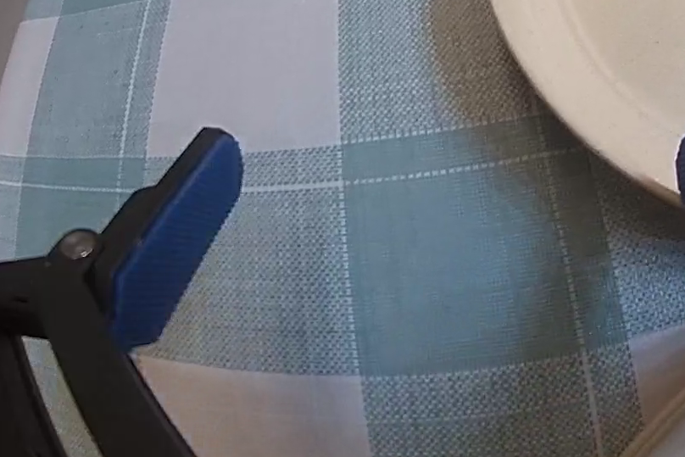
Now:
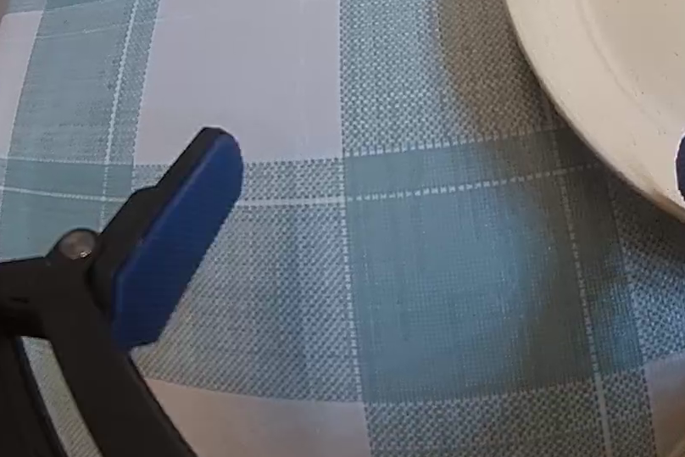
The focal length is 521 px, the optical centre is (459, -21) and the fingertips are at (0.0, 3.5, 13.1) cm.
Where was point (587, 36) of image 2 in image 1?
[569, 26]
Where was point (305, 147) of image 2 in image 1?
[306, 135]
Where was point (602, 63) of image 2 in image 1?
[583, 51]
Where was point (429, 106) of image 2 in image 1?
[421, 95]
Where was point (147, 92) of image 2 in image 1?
[158, 90]
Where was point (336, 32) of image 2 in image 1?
[334, 29]
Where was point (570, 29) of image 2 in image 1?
[552, 20]
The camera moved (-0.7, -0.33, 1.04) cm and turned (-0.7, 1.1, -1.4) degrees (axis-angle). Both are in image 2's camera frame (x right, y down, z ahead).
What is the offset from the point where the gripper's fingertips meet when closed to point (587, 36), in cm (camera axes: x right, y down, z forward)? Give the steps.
Same point in image 1: (569, 26)
Lens distortion: small
Without the rotation = (569, 26) rotated by (0.7, -1.1, 1.4) degrees = (557, 22)
Shift in x = 557 - 587 = -30 px
Pixels from centre = 557 - 459 = 98 px
Depth = (focal length · move right - pixels from centre · move ahead) / shift = (521 · (-0.7) - 98 · 1.04) / (-30) = (-364.7 - 101.92) / (-30) = -466.62 / (-30) = 15.6 cm
Right of the camera ≈ 4.0 cm
Down from the camera ≈ 1.7 cm
Offset = (right, down, depth) - fingertips = (4.0, 1.7, 15.6) - (0.0, 3.5, 13.1) = (4.0, -1.8, 2.5) cm
Between the fingers? no
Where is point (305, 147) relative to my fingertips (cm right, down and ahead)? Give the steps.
Same point in image 1: (306, 135)
Lens distortion: large, but it mostly cancels out here
Without the rotation = (306, 135) rotated by (0.7, -1.1, 1.4) degrees = (292, 125)
Shift in y = 125 - 147 = -22 px
Pixels from centre = 125 - (-21) = 146 px
Depth = (focal length · move down - pixels from centre · move ahead) / shift = (521 · (-0.33) - 146 · 1.04) / (-22) = (-171.93 - 151.84) / (-22) = -323.77 / (-22) = 14.7 cm
Right of the camera ≈ -4.6 cm
Down from the camera ≈ 5.1 cm
Offset = (right, down, depth) - fingertips = (-4.6, 5.1, 14.7) - (0.0, 3.5, 13.1) = (-4.6, 1.6, 1.6) cm
Between the fingers? no
